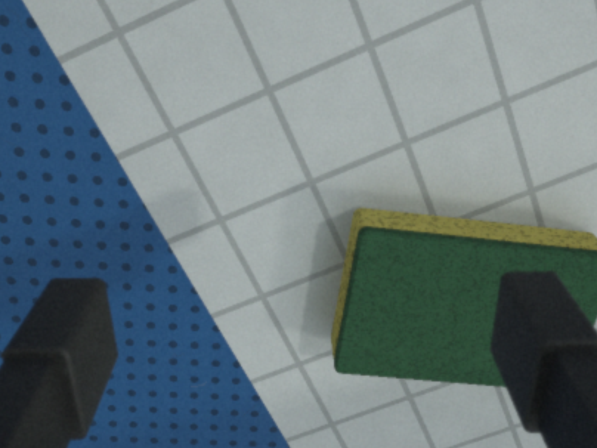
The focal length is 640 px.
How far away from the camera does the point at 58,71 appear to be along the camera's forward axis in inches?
9.30

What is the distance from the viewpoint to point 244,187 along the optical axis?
0.844 ft

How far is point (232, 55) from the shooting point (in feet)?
0.772

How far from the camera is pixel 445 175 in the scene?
0.258 meters

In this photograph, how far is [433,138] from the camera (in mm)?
251

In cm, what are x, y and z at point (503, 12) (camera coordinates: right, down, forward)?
(7.4, -7.6, 23.2)

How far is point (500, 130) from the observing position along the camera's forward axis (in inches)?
9.86

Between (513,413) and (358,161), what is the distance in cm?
15.5

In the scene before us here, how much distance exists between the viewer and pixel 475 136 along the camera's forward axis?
25.1cm

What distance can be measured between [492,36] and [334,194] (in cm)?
8.4

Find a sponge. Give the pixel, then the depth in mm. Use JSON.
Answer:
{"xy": [447, 290], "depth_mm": 252}

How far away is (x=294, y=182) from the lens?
0.844 feet

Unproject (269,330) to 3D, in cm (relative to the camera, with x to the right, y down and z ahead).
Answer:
(-1.3, 4.8, 28.7)

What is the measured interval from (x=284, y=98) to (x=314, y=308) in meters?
0.095
